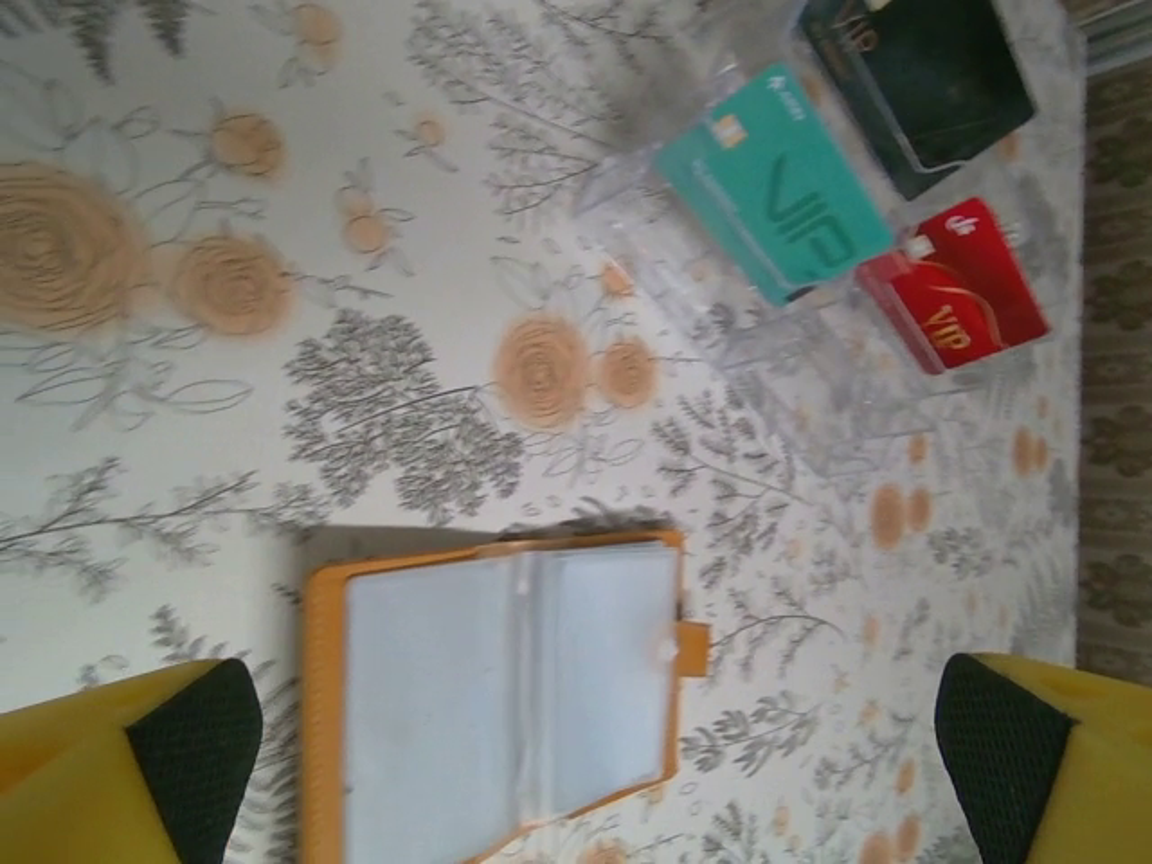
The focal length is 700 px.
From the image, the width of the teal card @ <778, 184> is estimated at 2.1 in.
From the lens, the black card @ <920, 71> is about 9.8 in away.
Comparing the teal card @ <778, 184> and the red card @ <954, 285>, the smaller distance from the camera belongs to the teal card.
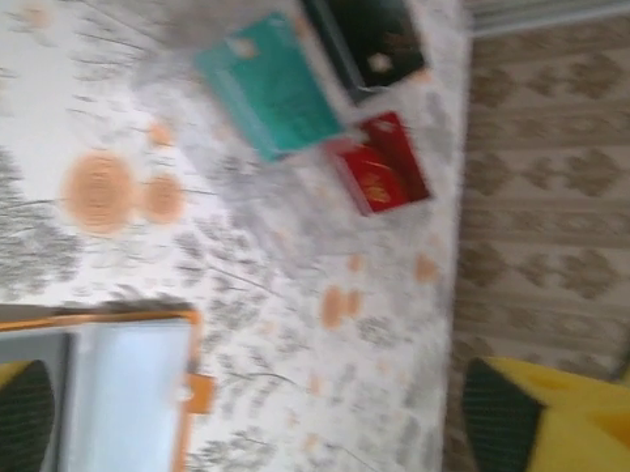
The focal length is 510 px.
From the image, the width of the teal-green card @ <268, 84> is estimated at 2.1 in.
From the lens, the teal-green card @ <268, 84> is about 11.3 in away.
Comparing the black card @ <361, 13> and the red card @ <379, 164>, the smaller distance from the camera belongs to the black card.
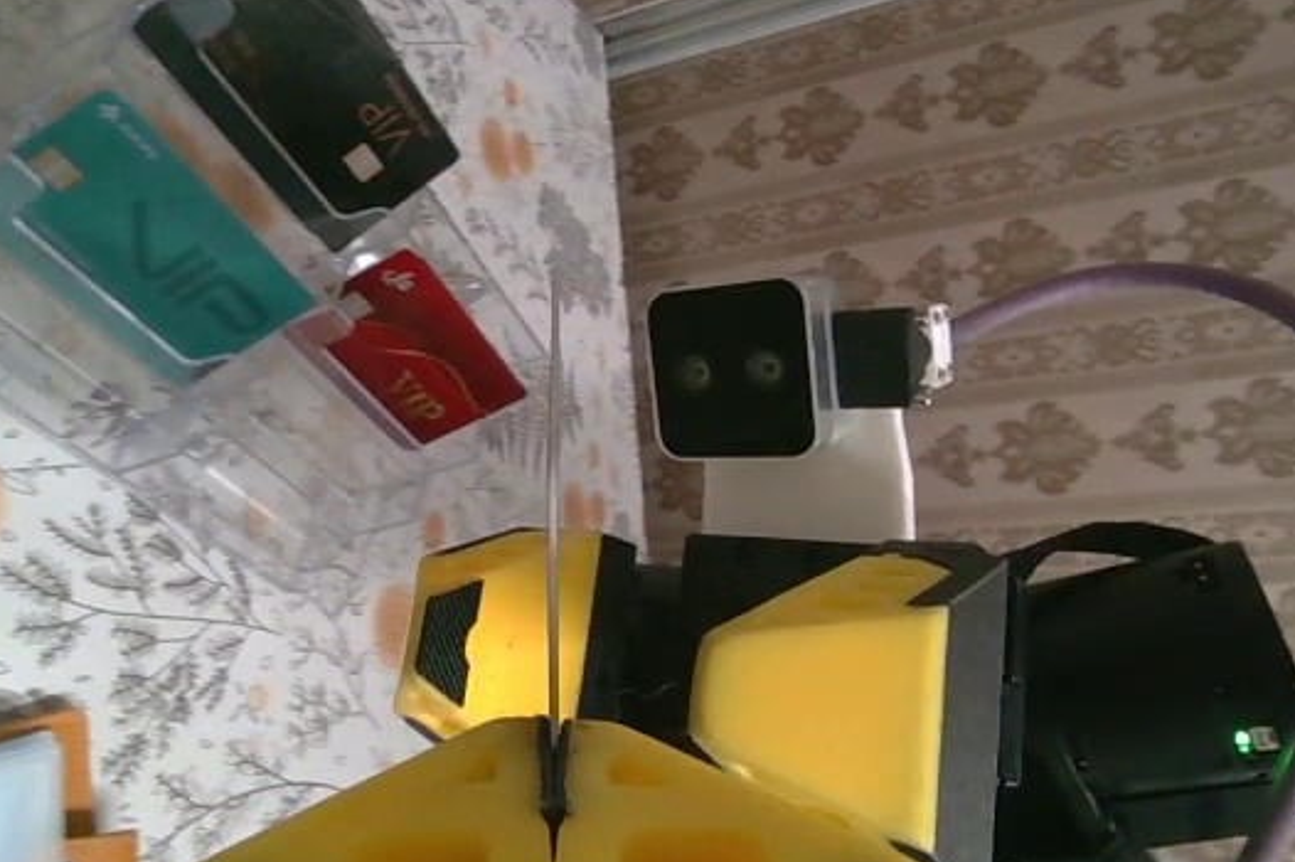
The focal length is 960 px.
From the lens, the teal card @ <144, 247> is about 10.7 in away.
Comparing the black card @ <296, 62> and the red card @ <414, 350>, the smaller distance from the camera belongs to the black card.
